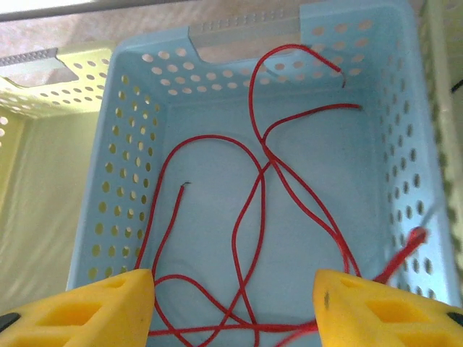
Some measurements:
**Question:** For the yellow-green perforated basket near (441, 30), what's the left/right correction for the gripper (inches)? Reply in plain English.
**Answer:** Seen from the wrist camera, the yellow-green perforated basket near (441, 30) is offset from the fingertips by 4.7 inches right.

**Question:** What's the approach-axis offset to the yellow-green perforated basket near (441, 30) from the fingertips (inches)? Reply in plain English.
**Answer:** The approach-axis offset between the TCP and the yellow-green perforated basket near (441, 30) is 4.4 inches.

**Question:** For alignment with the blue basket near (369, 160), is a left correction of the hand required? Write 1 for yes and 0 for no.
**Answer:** 0

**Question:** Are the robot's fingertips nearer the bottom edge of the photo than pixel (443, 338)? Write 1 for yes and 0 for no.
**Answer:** 0.

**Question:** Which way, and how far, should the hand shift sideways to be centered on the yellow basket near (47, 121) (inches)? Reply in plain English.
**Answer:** The sideways correction needed to align the end effector with the yellow basket near (47, 121) is 8.7 inches left.

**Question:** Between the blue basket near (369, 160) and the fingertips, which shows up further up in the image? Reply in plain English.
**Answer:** The blue basket near (369, 160) is further up in the image.

